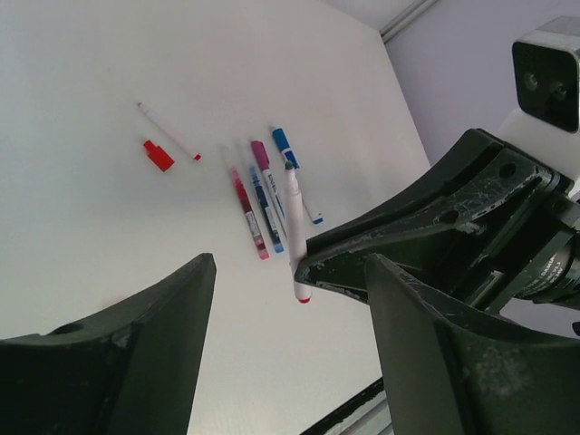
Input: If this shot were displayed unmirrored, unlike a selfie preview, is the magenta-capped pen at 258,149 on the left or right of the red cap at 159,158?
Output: right
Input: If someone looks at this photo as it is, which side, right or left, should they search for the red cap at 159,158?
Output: left
